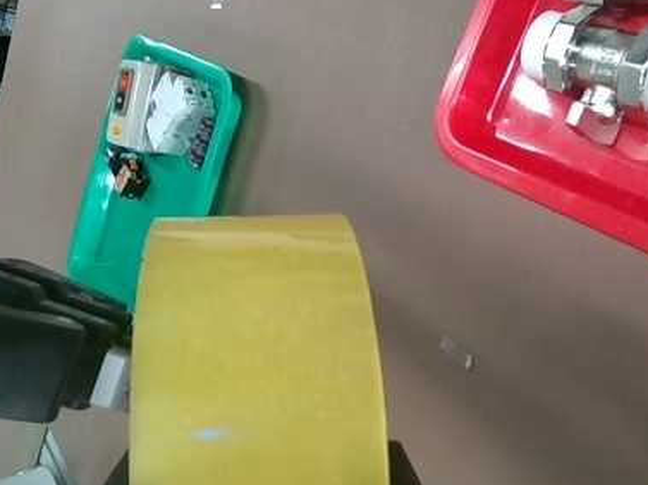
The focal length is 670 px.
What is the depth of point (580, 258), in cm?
39.6
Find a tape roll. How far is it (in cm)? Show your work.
Location: (258, 422)
Endpoints: (131, 432), (386, 428)
Apparent size = √((386 − 131)² + (432 − 428)²) = 255 px
Real size ≈ 4.9 cm
Depth = focal length × real size / apparent size = 670 × 4.9 / 255 = 12.9 cm
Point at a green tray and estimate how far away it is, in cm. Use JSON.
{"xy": [114, 224], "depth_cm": 83.9}
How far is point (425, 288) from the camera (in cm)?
47.9
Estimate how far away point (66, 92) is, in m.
1.028
